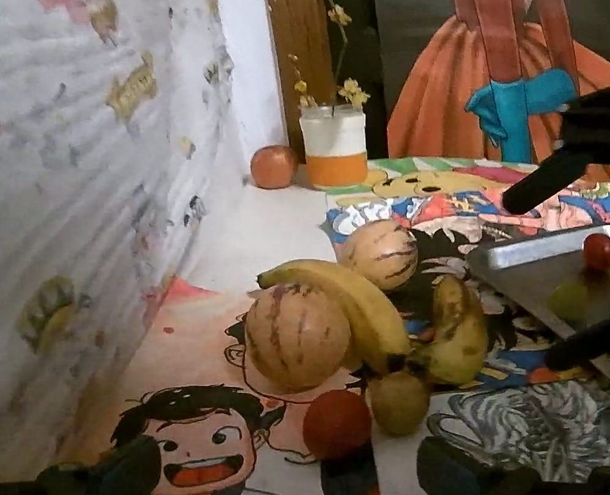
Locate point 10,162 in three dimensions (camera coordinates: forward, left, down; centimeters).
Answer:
(12.3, 9.4, -3.2)

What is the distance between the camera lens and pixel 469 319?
0.216 metres

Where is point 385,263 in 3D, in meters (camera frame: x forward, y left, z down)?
(0.282, -0.050, 0.009)

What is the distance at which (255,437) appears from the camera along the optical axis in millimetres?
193

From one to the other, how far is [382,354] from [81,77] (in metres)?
0.187

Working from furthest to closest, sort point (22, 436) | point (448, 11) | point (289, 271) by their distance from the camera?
point (448, 11) → point (289, 271) → point (22, 436)

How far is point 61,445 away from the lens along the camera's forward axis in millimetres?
133

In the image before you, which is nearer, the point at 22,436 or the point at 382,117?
the point at 22,436

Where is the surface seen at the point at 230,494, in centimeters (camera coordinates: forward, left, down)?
(16.1, 3.0, 9.8)

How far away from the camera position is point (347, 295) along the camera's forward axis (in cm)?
24.7

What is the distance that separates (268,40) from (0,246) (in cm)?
57.4

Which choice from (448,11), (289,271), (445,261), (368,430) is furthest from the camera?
(448,11)

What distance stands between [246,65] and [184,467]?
0.572 meters

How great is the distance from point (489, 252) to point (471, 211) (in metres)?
0.088

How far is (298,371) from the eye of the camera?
20.2 centimetres

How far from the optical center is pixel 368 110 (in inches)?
33.33

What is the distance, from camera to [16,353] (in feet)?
0.376

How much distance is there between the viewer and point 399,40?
2.580 ft

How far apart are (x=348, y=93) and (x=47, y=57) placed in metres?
0.380

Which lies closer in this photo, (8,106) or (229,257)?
(8,106)

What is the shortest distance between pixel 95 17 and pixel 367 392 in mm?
227

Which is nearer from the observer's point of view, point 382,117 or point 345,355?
point 345,355

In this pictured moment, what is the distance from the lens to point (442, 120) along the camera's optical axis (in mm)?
839
